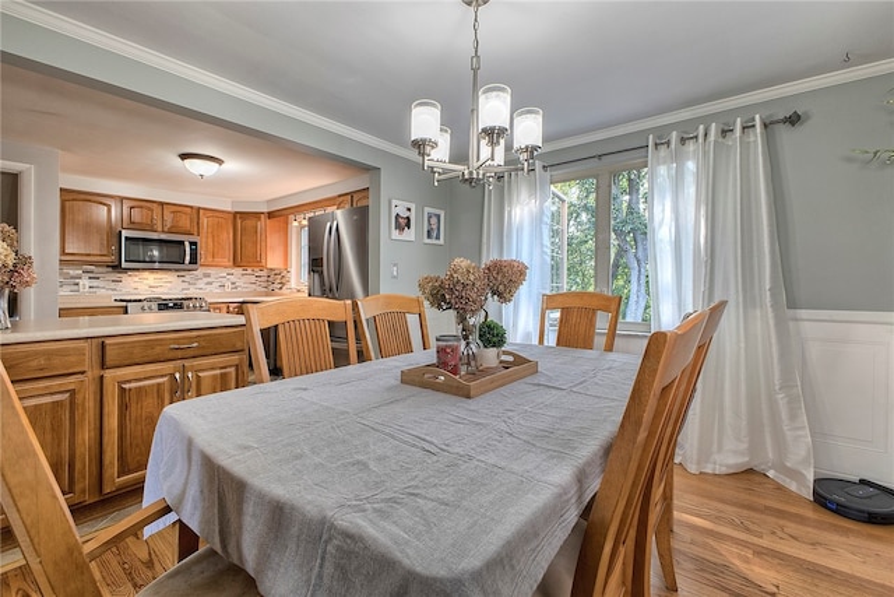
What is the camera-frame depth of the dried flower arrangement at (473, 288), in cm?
138.6
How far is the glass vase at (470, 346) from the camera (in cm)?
147.4
